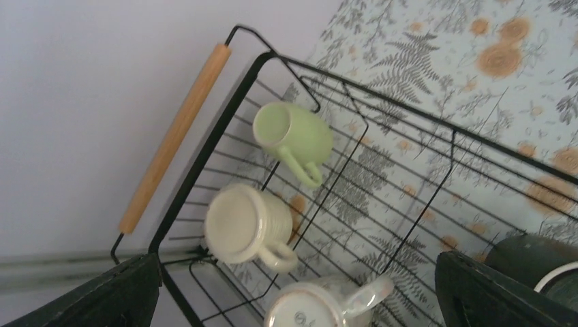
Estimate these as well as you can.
approach-axis distance from the fingertips to the green mug at (292, 133):
0.261 m
gripper approach distance the rack at (388, 202):
0.267 m
the green mug at (292, 133) left/right from fingers:
left: 0.003 m
